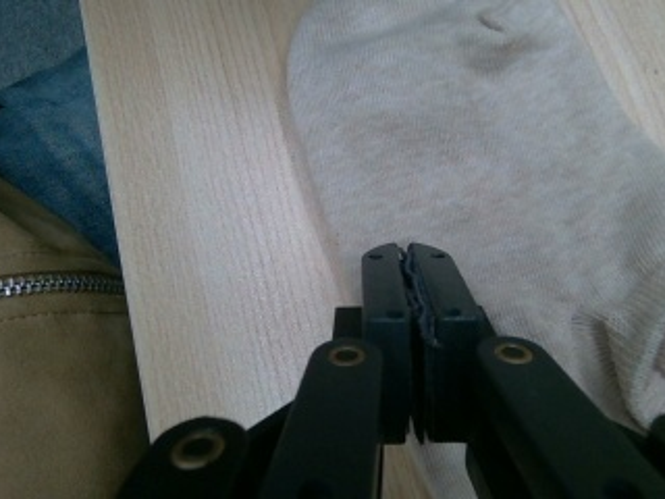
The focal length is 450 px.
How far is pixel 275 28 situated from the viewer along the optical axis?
5.40 inches

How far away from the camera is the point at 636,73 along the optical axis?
0.115 m

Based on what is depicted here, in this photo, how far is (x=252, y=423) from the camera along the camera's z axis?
0.114m

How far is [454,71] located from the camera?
0.124m

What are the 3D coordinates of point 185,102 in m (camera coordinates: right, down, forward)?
(-0.043, -0.043, 0.137)

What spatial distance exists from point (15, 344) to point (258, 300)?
88 millimetres

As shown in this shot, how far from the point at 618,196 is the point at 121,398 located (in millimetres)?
164

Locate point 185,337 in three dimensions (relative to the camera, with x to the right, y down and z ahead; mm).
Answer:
(-38, 23, 122)

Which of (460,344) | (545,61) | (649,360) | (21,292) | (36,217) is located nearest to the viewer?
(460,344)

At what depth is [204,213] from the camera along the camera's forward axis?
0.128 metres

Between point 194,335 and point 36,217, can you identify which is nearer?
point 194,335

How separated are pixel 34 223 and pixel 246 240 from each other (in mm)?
135

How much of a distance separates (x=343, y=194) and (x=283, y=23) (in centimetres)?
5.8

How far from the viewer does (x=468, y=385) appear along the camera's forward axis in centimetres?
6.3

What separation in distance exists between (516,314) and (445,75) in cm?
6.8

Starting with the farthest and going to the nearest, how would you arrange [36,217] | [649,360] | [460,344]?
[36,217], [649,360], [460,344]

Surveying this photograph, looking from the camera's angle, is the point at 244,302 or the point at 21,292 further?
the point at 21,292

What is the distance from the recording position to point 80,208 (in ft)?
0.768

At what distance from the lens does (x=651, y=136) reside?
0.111m

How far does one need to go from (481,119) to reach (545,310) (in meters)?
0.053

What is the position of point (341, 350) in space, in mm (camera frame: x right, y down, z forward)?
(1, 14, 63)

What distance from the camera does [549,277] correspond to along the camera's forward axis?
0.108m
